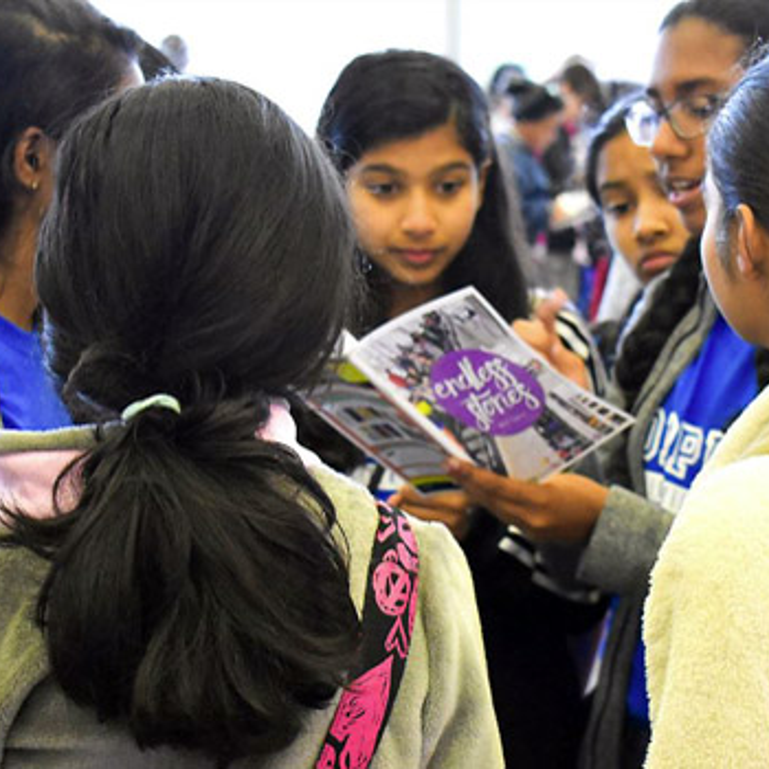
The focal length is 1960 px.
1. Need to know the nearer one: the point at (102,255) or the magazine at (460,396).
The point at (102,255) is closer.
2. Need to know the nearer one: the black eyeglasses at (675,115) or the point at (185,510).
The point at (185,510) is closer.
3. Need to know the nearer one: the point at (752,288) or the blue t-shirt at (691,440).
The point at (752,288) is closer.
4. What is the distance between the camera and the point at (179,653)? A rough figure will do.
132 centimeters from the camera.
